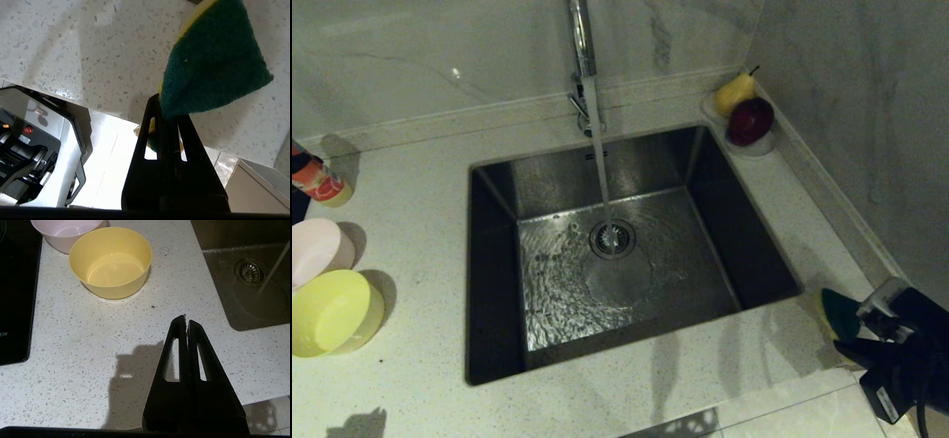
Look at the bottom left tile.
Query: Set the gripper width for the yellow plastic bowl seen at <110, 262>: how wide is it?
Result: 12.1 centimeters or so.
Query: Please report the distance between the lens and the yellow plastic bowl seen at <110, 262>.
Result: Somewhere near 33.8 centimeters.
